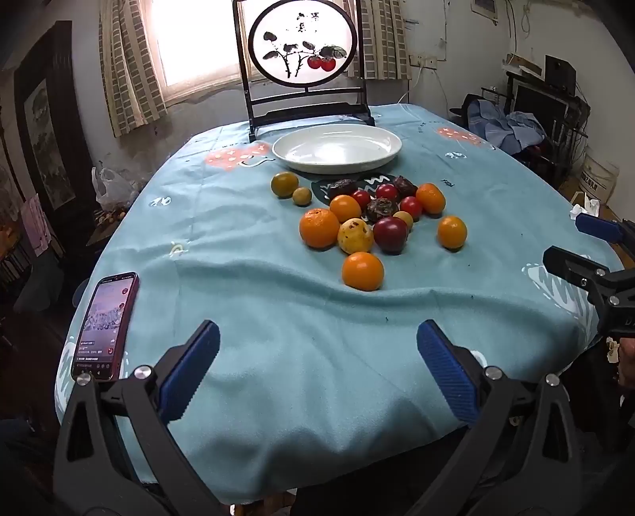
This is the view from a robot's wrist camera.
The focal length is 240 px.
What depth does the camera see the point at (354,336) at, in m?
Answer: 0.187 m
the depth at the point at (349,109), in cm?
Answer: 65.3 cm
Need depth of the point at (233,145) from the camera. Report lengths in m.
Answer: 0.584 m
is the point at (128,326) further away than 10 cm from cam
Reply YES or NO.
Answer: YES
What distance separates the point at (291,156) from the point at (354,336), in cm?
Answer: 39.1 cm
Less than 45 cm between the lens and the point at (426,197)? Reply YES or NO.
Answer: YES
